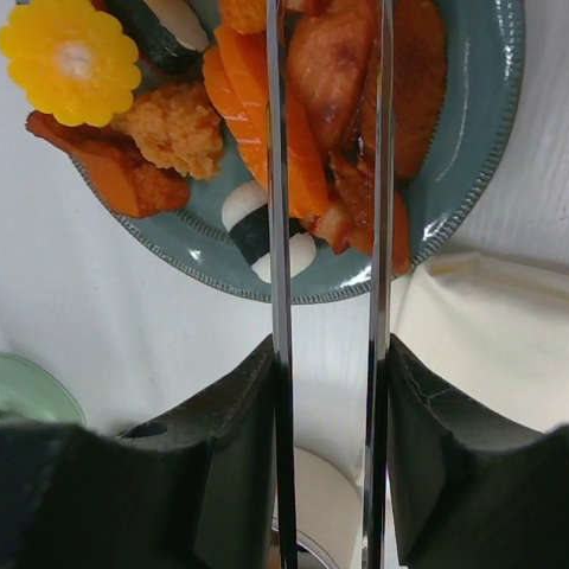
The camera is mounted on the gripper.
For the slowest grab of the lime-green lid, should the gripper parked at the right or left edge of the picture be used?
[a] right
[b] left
a

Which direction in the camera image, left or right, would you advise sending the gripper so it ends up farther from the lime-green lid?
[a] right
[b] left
a

